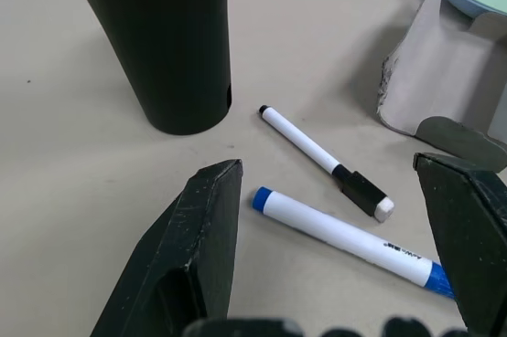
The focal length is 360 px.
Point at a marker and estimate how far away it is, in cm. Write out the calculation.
Position in the image: (339, 234)
Edges: (351, 253), (361, 230)
Size in the image = sqrt((361 - 351)^2 + (253 - 230)^2) = 25 px
True size: about 1.1 cm
Depth = focal length * true size / size in the image = 360 * 1.1 / 25 = 15.8 cm
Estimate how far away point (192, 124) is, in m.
0.210
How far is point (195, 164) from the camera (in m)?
0.202
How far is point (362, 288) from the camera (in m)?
0.163
